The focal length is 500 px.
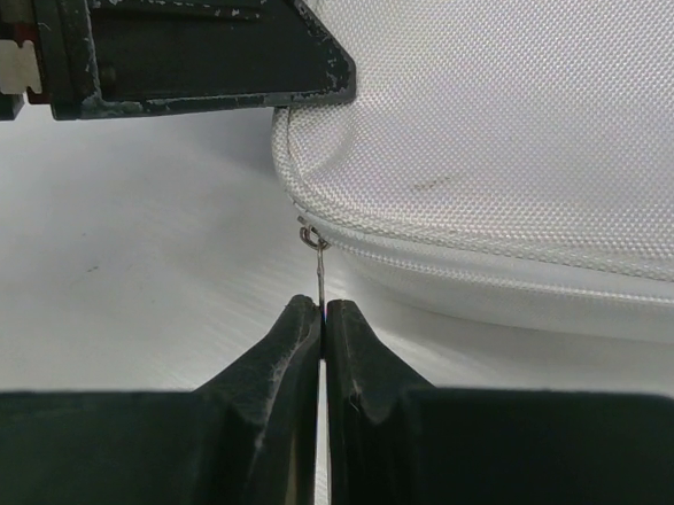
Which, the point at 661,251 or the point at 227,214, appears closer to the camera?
the point at 661,251

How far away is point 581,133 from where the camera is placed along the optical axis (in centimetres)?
13.0

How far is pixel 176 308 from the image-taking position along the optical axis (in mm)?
225

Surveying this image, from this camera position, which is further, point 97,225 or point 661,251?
point 97,225

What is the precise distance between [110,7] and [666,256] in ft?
0.470

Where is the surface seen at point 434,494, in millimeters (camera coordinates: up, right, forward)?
(-16, 6, 32)

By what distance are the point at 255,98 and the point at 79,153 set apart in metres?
0.158

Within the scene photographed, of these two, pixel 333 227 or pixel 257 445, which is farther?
pixel 333 227

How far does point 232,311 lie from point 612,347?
0.163 meters

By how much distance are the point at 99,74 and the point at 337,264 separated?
12.9 cm

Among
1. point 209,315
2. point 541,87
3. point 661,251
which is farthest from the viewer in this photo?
point 209,315

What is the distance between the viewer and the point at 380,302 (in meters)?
0.216

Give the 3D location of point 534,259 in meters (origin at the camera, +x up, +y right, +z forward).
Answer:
(-0.002, 0.048, 0.118)

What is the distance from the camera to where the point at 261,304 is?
0.222m

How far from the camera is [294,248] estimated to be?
22.6 cm

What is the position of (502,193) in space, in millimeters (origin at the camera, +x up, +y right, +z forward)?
(15, 42, 126)

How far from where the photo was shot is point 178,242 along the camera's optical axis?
0.233m

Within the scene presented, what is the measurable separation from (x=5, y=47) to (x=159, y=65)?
3.5 centimetres

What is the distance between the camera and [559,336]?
0.205m

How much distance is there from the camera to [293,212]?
23.0 cm

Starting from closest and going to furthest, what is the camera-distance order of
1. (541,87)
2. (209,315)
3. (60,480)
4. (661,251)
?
1. (60,480)
2. (661,251)
3. (541,87)
4. (209,315)

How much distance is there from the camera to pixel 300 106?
143 millimetres

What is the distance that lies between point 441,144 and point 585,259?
0.154 ft
